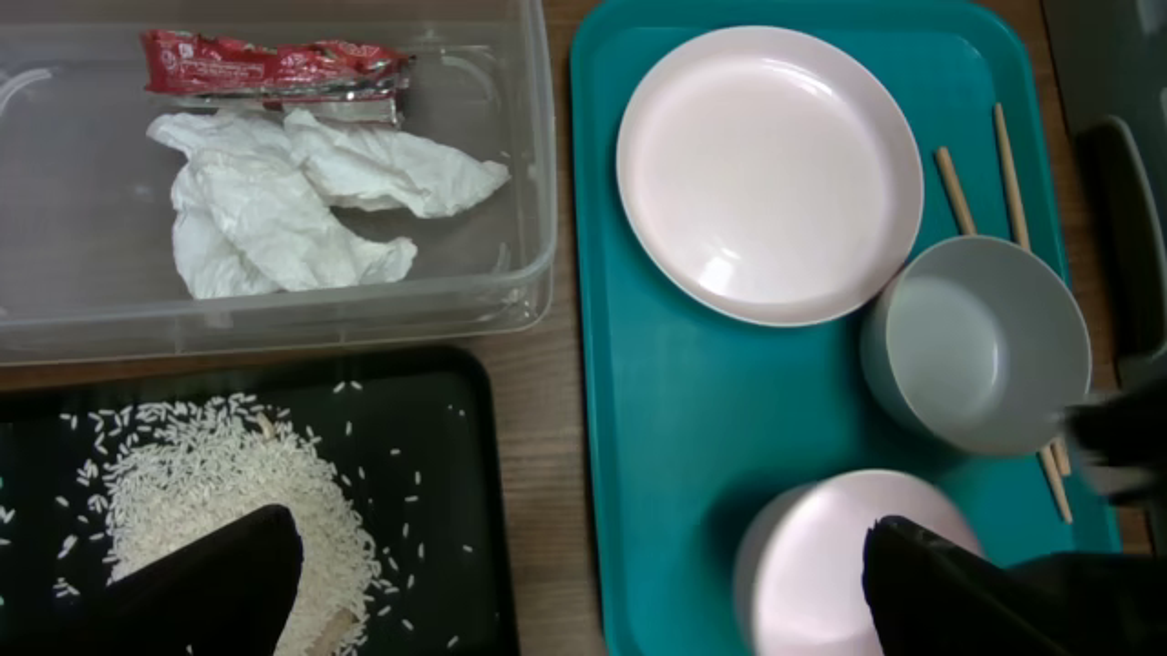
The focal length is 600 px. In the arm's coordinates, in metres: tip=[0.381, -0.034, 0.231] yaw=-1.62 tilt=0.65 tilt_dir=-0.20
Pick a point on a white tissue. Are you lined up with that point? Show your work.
White tissue: pixel (374, 166)
Going straight down, the gripper lands at: (534, 467)
Error right in the image ≈ -0.085 m
Error up in the image ≈ 0.150 m
Image right, in the arm's axes = (cos(yaw), sin(yaw)) = (cos(-1.62), sin(-1.62)) = (-0.049, -0.999)
Image up, in the arm's axes = (-sin(yaw), cos(yaw)) = (0.999, -0.049)
Move = error right × image right + error up × image up = -0.085 × (-0.049, -0.999) + 0.150 × (0.999, -0.049) = (0.154, 0.078) m
Goal = tip + move = (0.381, -0.034) + (0.154, 0.078) = (0.535, 0.044) m
Distance to move = √(0.154² + 0.078²) = 0.173 m
Lined up (within 0.02 m)? 0.173 ≥ 0.02, so no
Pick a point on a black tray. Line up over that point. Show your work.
Black tray: pixel (420, 412)
Going straight down, the gripper lands at: (534, 467)
Error right in the image ≈ -0.063 m
Error up in the image ≈ 0.029 m
Image right, in the arm's axes = (cos(yaw), sin(yaw)) = (cos(-1.62), sin(-1.62)) = (-0.049, -0.999)
Image up, in the arm's axes = (-sin(yaw), cos(yaw)) = (0.999, -0.049)
Move = error right × image right + error up × image up = -0.063 × (-0.049, -0.999) + 0.029 × (0.999, -0.049) = (0.032, 0.062) m
Goal = tip + move = (0.381, -0.034) + (0.032, 0.062) = (0.413, 0.028) m
Distance to move = √(0.032² + 0.062²) = 0.070 m
Already lined up (within 0.02 m)? 0.070 ≥ 0.02, so no
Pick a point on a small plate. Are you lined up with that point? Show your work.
Small plate: pixel (772, 174)
Going straight down, the gripper lands at: (534, 467)
Error right in the image ≈ 0.142 m
Error up in the image ≈ 0.178 m
Image right, in the arm's axes = (cos(yaw), sin(yaw)) = (cos(-1.62), sin(-1.62)) = (-0.049, -0.999)
Image up, in the arm's axes = (-sin(yaw), cos(yaw)) = (0.999, -0.049)
Move = error right × image right + error up × image up = 0.142 × (-0.049, -0.999) + 0.178 × (0.999, -0.049) = (0.171, -0.151) m
Goal = tip + move = (0.381, -0.034) + (0.171, -0.151) = (0.552, -0.185) m
Distance to move = √(0.171² + (-0.151)²) = 0.228 m
Lined up (within 0.02 m)? 0.228 ≥ 0.02, so no
